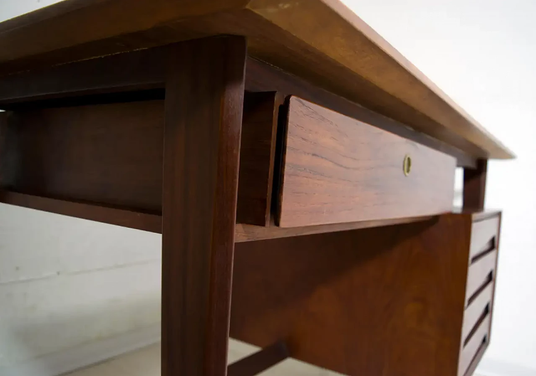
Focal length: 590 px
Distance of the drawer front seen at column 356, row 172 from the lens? About 1.2 meters.
